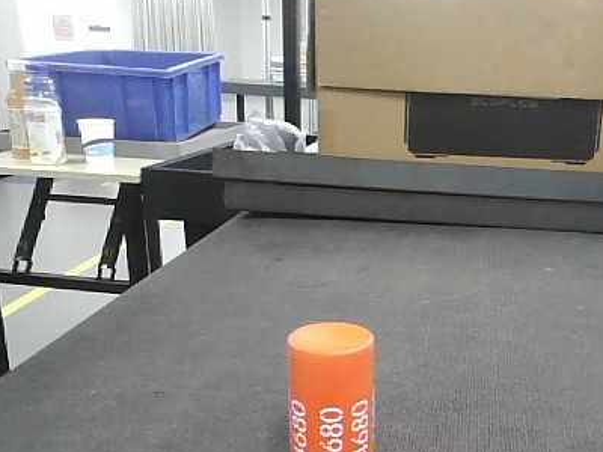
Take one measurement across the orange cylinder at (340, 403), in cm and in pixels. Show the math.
Actual span ≈ 4.2 cm
Endpoints: (290, 405), (373, 403)
Span in the image = √((373 - 290)² + (405 - 403)²) = 83 px
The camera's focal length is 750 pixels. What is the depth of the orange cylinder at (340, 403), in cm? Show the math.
Depth = focal length · actual span / span in the image = 750 · 4.2 / 83 = 38.0 cm
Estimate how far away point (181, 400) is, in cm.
48.4
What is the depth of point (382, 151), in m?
0.931
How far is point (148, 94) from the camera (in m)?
1.482
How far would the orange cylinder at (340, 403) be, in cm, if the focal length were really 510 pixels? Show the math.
Depth = focal length · actual span / span in the image = 510 · 4.2 / 83 = 25.8 cm
